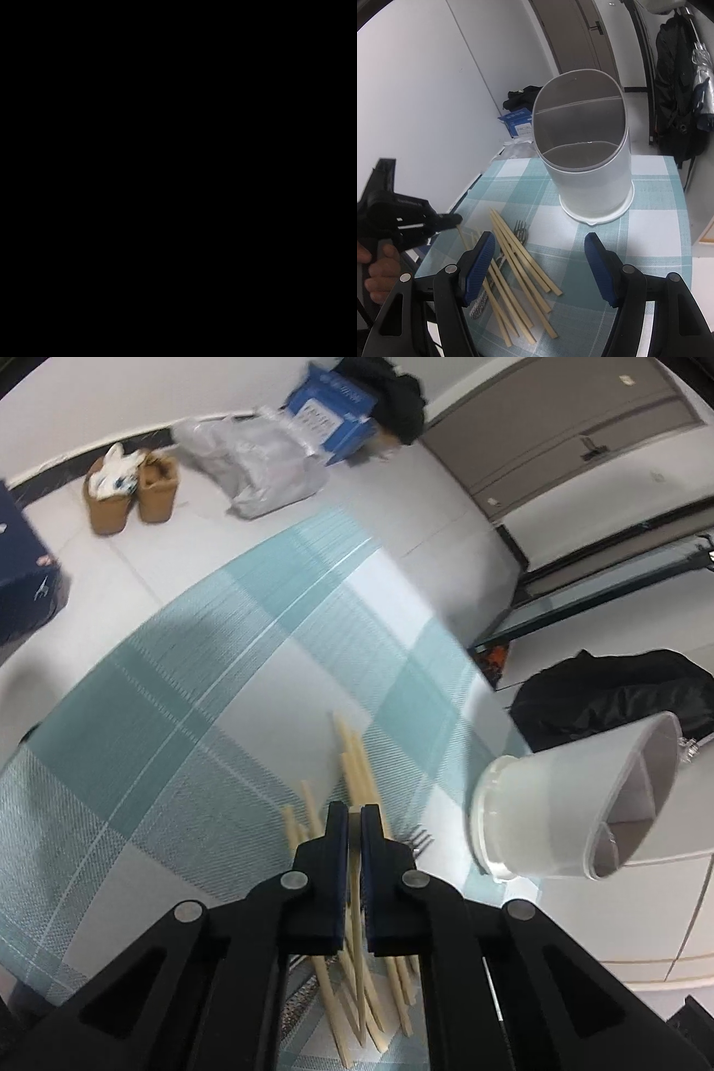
Between point (206, 570) and point (372, 751), the more distant from the lens is point (206, 570).
Along the camera's viewing axis, point (373, 757) is 0.174 m out.
Along the camera's viewing axis, point (492, 587) is 1.267 m out.
The distance from point (206, 570) to point (444, 719) is 0.496 m.
Between point (598, 817) and point (393, 458), the one that comes first in depth is point (598, 817).
